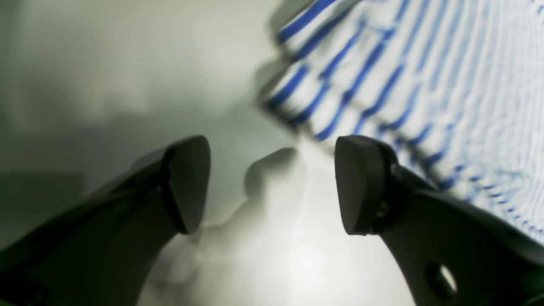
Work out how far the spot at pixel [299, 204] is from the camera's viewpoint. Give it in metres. 0.139m
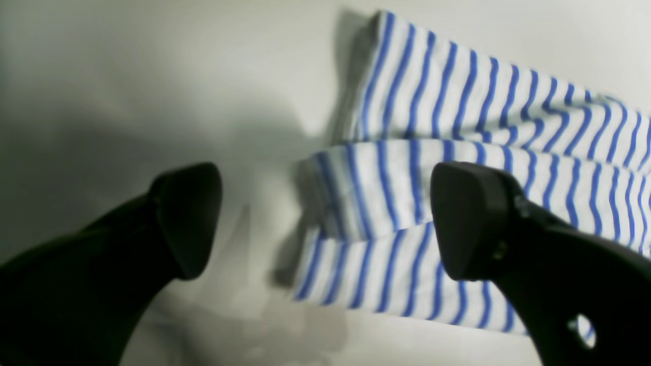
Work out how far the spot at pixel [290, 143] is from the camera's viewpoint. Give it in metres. 0.171m
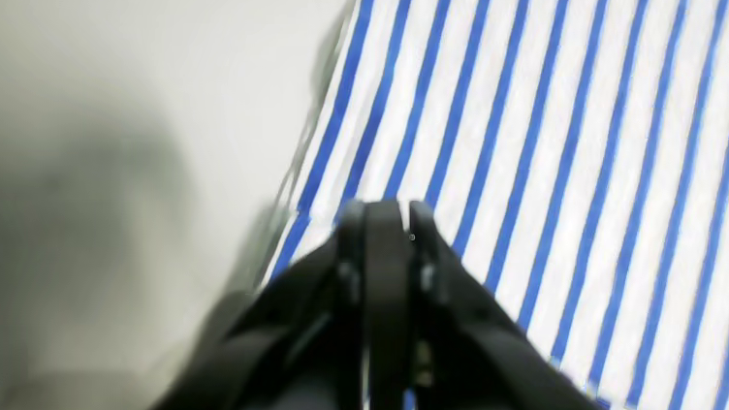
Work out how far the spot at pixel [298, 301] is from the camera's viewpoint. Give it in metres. 0.085m
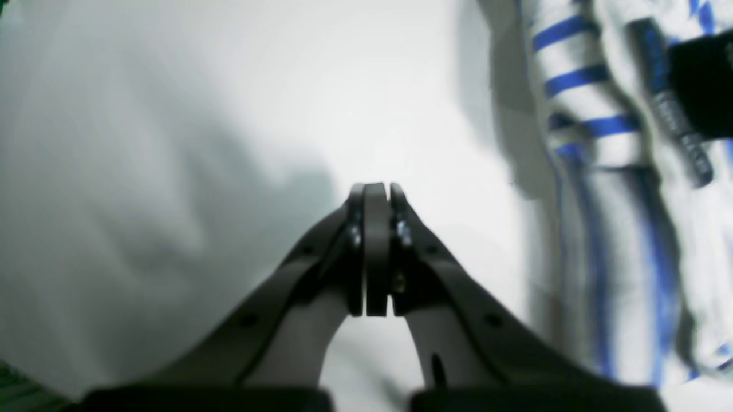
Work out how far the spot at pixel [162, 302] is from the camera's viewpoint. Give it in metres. 0.232m
